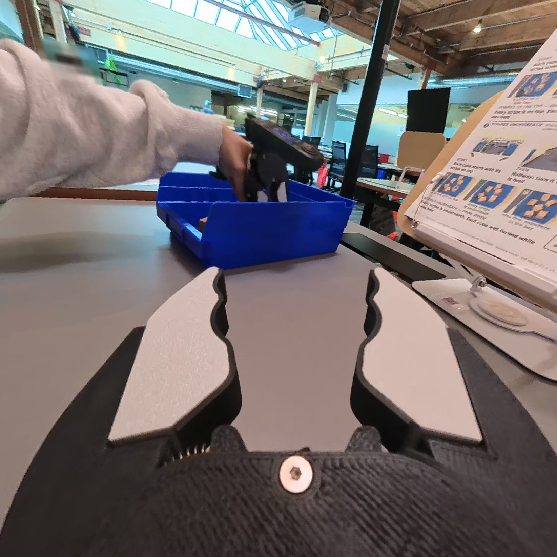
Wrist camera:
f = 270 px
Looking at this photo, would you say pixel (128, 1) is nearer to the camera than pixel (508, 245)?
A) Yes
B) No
B) No

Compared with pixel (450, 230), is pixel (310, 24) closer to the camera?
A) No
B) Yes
A) No

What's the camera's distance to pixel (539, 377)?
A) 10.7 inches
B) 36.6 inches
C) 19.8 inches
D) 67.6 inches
A) 10.7 inches

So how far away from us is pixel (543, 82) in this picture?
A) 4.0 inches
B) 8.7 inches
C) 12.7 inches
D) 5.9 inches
C) 12.7 inches

